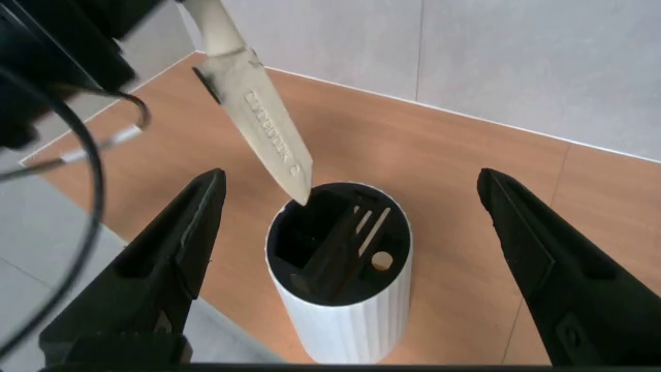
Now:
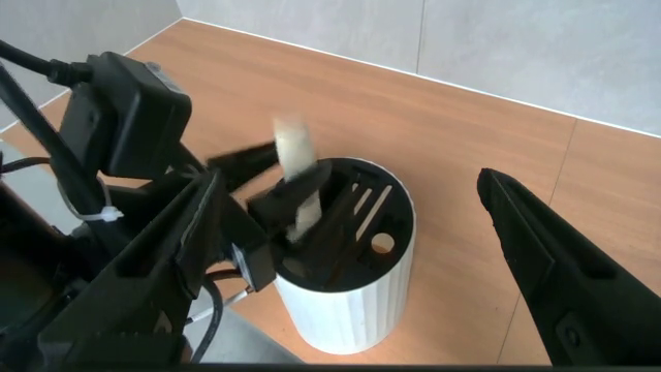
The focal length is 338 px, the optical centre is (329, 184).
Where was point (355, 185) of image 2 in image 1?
[357, 207]
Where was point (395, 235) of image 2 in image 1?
[393, 253]
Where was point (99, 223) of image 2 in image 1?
moved
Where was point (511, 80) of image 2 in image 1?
[506, 107]
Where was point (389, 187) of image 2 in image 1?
[388, 209]
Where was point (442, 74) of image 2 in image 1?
[441, 102]
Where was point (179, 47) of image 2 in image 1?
[192, 76]
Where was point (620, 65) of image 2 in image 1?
[606, 93]
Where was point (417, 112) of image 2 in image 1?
[417, 137]
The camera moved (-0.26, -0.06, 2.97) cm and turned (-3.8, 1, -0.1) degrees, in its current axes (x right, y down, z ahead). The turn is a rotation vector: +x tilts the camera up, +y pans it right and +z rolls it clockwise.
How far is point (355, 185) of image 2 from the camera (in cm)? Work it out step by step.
Same point in image 1: (357, 207)
Lens distortion: small
Corrected for the turn = (357, 207) rotated by (3.8, -1, 0.1) degrees = (351, 185)
Shift in x = 351 − 355 = -4 px, too small to triangulate
Estimated depth ≈ 35.0 cm
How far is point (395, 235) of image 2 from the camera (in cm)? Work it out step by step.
Same point in image 1: (393, 253)
Lens distortion: small
Corrected for the turn = (393, 253) rotated by (3.8, -1, 0.1) degrees = (386, 230)
Shift in x = 386 − 395 = -9 px, too small to triangulate
Estimated depth ≈ 31.3 cm
